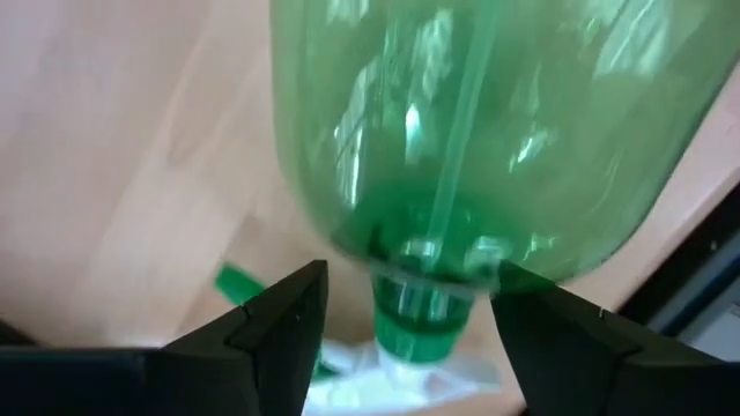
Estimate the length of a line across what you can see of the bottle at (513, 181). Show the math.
Actual span ≈ 13.9 cm
Endpoints: (289, 181), (665, 181)
Span in the image = 665 - 289 = 376 px
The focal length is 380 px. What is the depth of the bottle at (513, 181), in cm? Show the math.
Depth = focal length · actual span / span in the image = 380 · 13.9 / 376 = 14.0 cm
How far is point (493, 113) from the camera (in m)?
0.130
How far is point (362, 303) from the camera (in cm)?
15.0
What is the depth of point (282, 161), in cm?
13.9
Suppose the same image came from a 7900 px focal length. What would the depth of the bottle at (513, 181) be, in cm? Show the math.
Depth = focal length · actual span / span in the image = 7900 · 13.9 / 376 = 292.0 cm
